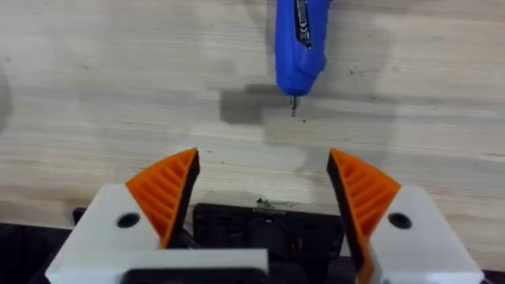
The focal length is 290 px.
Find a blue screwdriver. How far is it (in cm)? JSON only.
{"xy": [302, 14], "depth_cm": 24.0}
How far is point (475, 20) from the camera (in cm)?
27.2
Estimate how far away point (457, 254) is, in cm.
9.9
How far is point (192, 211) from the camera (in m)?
0.38
